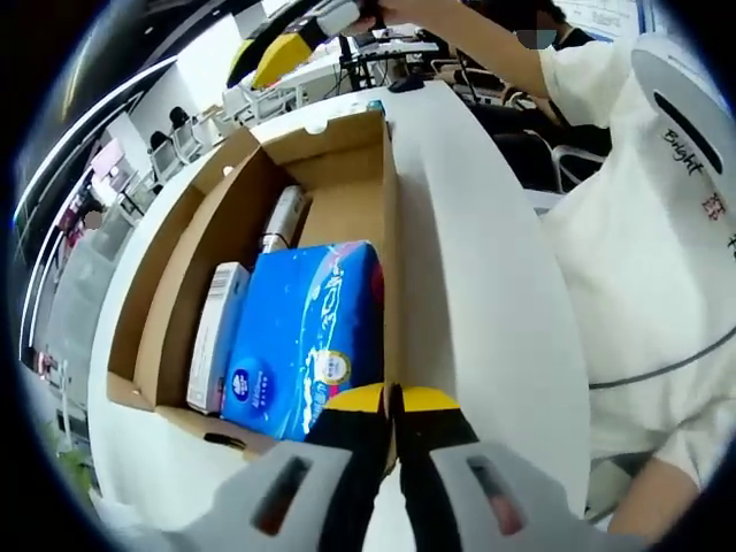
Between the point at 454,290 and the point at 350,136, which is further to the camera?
the point at 350,136

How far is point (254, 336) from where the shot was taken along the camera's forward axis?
0.140 m

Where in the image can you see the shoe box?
[184, 258]

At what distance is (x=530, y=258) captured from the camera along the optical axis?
196 millimetres

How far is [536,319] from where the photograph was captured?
168mm

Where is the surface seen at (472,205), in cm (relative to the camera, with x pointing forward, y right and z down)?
(24.1, 9.4, -7.9)

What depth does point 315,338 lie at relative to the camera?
0.428 feet

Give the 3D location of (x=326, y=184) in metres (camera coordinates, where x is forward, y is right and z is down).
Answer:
(0.292, -0.076, -0.123)

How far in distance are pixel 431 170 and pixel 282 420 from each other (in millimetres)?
300

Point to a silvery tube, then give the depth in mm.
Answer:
(280,220), 237 mm

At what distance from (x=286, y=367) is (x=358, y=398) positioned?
5.7 cm

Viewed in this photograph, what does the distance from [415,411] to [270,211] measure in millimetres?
253

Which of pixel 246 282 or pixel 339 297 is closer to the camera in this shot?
pixel 339 297

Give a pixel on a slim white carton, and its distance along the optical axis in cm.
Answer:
(215, 334), 13.9 cm

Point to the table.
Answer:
[128,483]

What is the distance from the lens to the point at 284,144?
0.771 ft

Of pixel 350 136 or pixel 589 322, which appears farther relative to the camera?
pixel 350 136

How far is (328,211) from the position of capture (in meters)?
0.271

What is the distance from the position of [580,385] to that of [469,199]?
0.705ft

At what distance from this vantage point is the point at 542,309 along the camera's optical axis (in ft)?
0.561

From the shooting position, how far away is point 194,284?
149 millimetres

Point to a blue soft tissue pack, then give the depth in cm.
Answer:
[304,334], 13.3 cm
